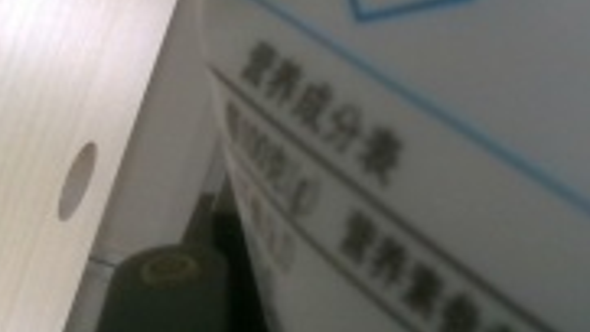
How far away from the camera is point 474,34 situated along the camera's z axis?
0.193 ft

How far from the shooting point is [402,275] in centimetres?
6.5

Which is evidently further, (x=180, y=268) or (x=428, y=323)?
(x=180, y=268)

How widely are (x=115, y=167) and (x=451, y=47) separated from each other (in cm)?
47.5

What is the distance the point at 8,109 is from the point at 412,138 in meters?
0.275

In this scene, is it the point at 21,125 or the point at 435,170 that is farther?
the point at 21,125

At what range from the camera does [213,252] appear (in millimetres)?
90

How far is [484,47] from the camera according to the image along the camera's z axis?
0.192 feet

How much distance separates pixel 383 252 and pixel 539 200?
1.6 cm

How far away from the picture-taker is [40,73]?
328 mm

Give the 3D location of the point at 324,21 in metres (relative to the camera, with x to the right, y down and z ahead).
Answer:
(0.003, -0.014, 0.069)

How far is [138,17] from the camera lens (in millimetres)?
448

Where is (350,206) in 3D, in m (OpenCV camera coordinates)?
(0.005, 0.004, 0.068)

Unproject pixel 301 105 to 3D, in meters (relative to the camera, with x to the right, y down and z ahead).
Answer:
(0.001, -0.006, 0.071)

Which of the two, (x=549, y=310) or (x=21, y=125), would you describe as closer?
(x=549, y=310)

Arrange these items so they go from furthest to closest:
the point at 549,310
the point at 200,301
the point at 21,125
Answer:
1. the point at 21,125
2. the point at 200,301
3. the point at 549,310

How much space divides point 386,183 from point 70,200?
39.7cm

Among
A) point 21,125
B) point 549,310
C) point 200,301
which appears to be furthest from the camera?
point 21,125

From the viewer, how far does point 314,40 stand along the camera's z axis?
0.228ft

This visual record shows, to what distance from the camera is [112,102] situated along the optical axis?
455 millimetres

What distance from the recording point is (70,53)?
1.166ft

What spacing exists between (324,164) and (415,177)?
1.1cm
